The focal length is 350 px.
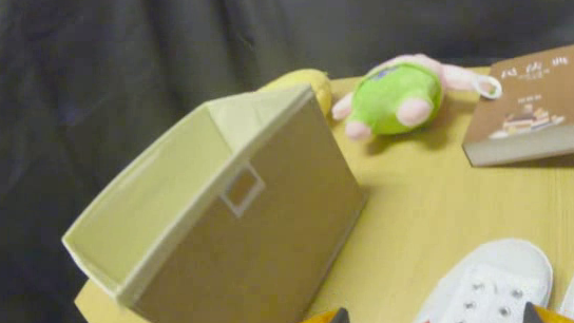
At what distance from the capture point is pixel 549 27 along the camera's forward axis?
0.54 m

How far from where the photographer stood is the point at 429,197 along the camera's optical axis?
13.99 inches

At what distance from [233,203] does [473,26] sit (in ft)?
2.33

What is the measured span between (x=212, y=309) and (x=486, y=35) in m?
0.79

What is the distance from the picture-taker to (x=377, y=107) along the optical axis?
0.45 metres

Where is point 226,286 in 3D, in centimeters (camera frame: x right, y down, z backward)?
(-5.5, 10.6, -25.5)

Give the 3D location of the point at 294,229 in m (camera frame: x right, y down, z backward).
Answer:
(0.005, 0.071, -0.318)

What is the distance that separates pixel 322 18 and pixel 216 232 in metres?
0.82

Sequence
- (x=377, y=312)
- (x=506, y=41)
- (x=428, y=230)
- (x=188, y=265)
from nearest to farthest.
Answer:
(x=188, y=265)
(x=377, y=312)
(x=428, y=230)
(x=506, y=41)

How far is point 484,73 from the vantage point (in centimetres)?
54.9

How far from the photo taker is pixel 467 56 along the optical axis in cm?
71.0

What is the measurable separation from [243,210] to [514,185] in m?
0.27

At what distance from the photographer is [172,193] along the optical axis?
0.44m

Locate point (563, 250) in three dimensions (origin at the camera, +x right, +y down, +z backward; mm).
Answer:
(229, 90, -216)

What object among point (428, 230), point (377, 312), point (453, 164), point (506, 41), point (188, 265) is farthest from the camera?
point (506, 41)

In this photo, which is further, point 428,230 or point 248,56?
point 248,56

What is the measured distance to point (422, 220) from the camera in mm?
334

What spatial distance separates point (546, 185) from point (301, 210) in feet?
0.83

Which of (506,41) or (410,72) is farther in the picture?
(506,41)

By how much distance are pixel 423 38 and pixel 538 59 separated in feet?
1.20

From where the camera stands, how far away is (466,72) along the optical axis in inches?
17.14

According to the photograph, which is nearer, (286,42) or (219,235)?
(219,235)

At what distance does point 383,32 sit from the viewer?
31.94 inches
